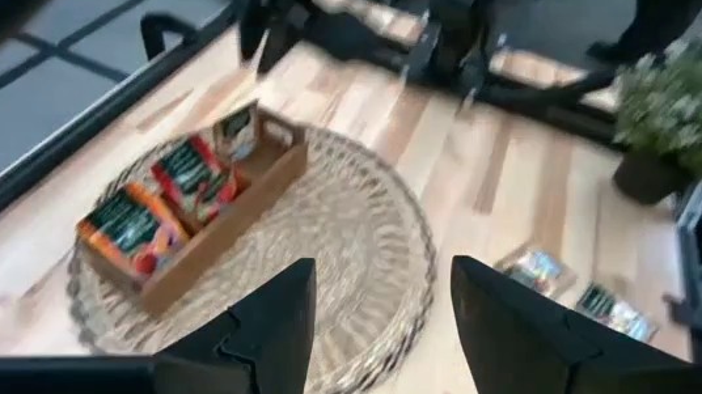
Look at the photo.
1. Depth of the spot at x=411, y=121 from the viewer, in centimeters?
61.5 cm
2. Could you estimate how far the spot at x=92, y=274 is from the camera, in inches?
16.2 in
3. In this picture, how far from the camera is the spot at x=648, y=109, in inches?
18.2 in
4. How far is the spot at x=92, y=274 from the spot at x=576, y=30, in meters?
2.846 m
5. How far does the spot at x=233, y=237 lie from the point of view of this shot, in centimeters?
43.9 cm
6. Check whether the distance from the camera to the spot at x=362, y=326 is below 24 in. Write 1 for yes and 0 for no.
1
